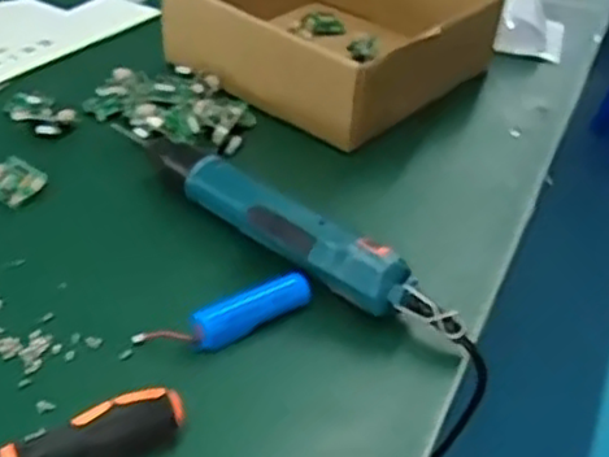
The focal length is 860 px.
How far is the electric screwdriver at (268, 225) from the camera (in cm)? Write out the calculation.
Edge pixels: (132, 141), (458, 315)
True size across the line of sight ≈ 21.6 cm
Size in pixels = √((458 - 132)² + (315 - 141)²) = 370 px
Depth = focal length · true size / size in pixels = 860 · 21.6 / 370 = 50.2 cm
